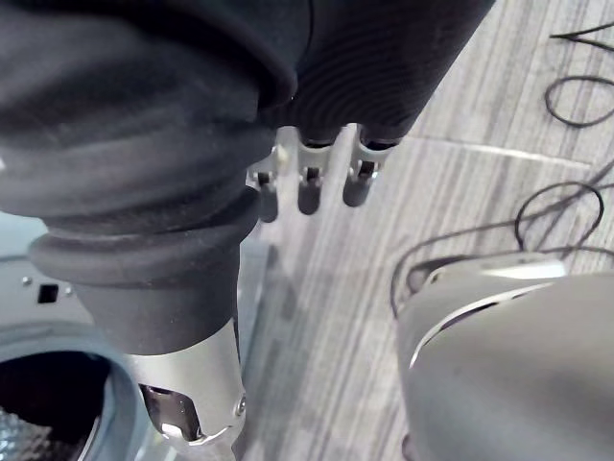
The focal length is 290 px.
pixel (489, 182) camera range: 51.7 cm.
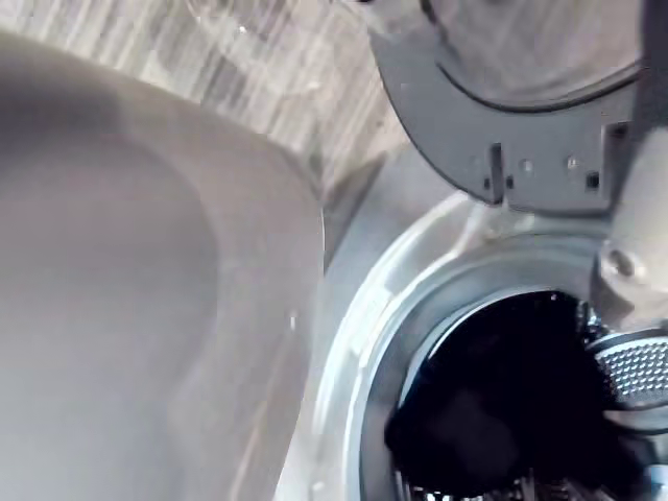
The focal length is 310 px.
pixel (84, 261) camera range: 10.7 cm.
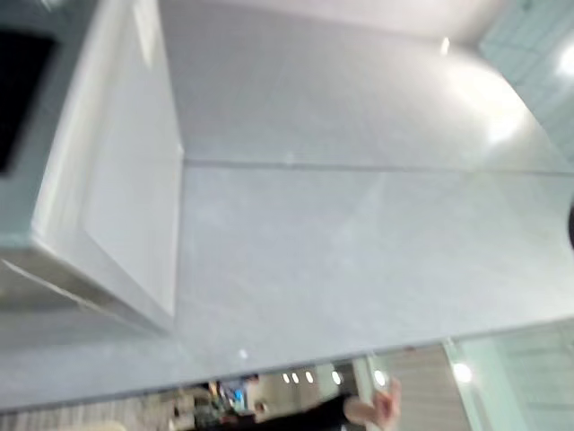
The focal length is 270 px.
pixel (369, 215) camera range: 86.0 cm.
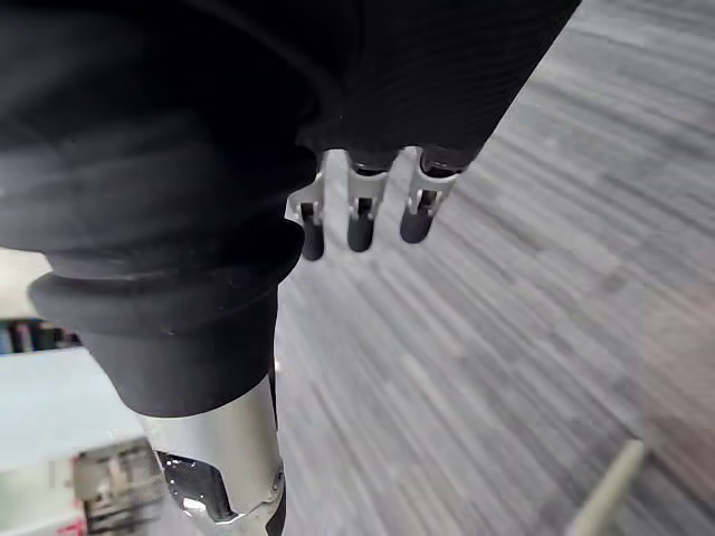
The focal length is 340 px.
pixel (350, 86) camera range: 6.4 cm.
